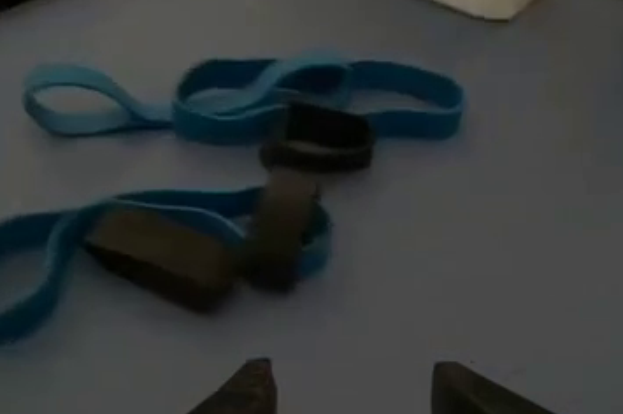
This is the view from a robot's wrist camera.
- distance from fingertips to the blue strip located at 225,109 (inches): 8.0
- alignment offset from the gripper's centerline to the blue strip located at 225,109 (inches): left 2.0; up 1.7
